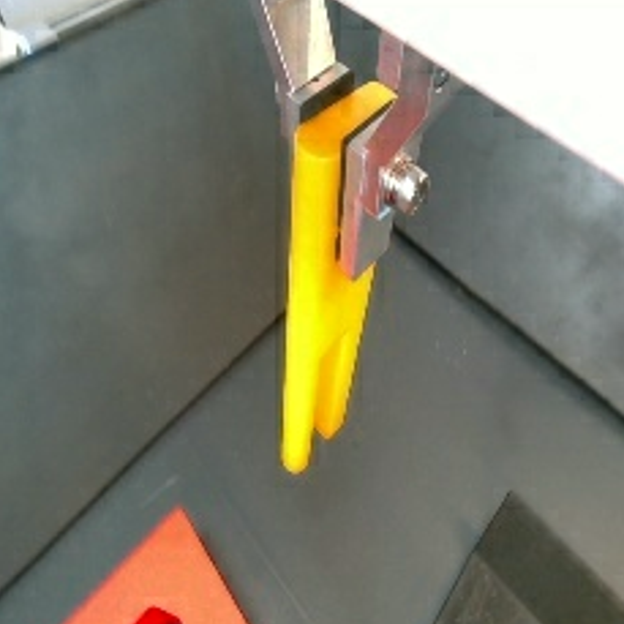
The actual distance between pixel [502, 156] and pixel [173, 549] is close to 35.2 centimetres.
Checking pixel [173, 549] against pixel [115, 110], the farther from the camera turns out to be pixel [115, 110].
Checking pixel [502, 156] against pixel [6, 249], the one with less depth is pixel [6, 249].
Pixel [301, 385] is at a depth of 19.2 centimetres.
